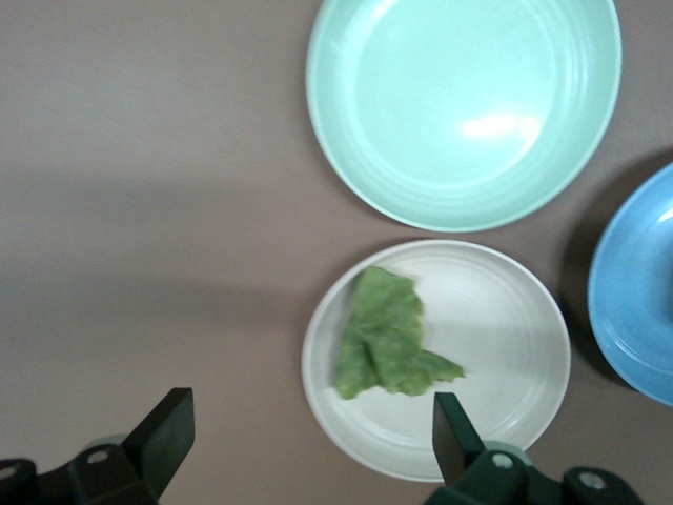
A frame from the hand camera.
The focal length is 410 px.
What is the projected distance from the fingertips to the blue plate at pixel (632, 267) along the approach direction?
13.1 centimeters

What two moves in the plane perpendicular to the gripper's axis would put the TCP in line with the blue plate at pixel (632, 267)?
22.1 centimeters to the right; 4.3 centimeters up

